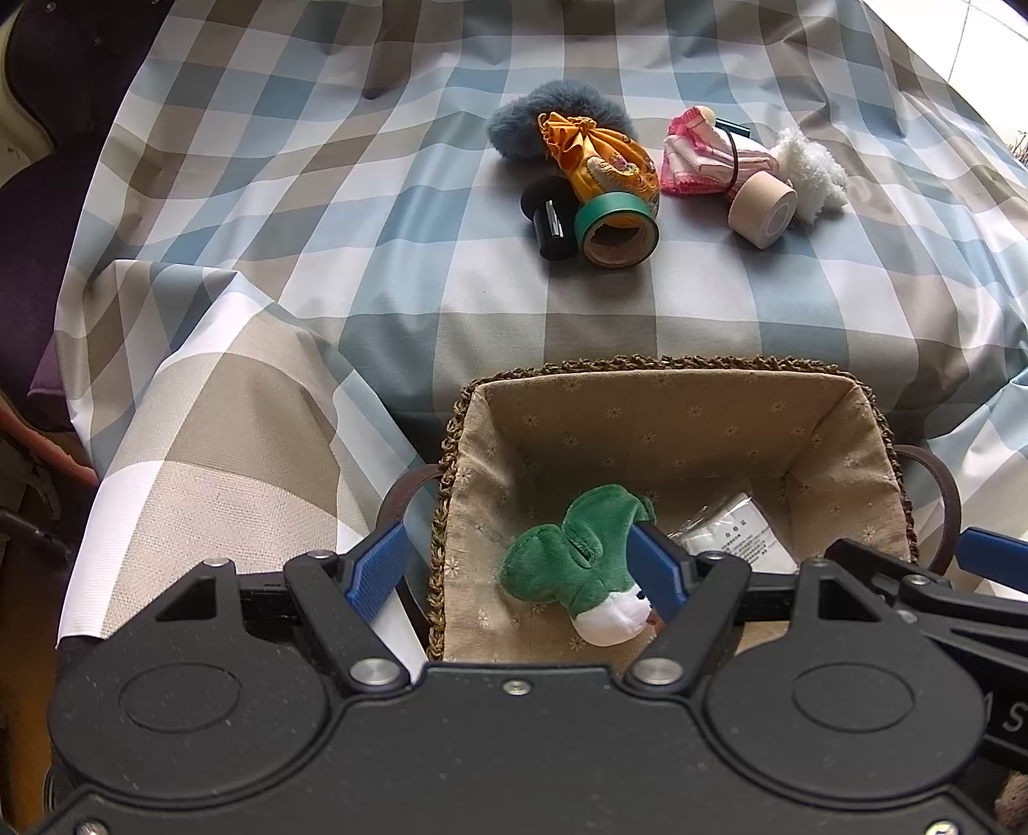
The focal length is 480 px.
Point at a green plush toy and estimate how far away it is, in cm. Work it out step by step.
Position in the image: (576, 563)
Endpoints: (565, 608), (634, 496)
Apparent size = sqrt((634 - 565)^2 + (608 - 496)^2) = 132 px
Physical size ≈ 6.9 cm
Depth = focal length * physical size / apparent size = 480 * 6.9 / 132 = 25.1 cm
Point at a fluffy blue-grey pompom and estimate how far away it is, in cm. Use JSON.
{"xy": [512, 128], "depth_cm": 29.3}
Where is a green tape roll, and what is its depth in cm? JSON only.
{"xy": [615, 227], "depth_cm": 26.4}
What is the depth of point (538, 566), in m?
0.238
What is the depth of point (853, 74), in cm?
36.6
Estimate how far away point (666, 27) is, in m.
0.409
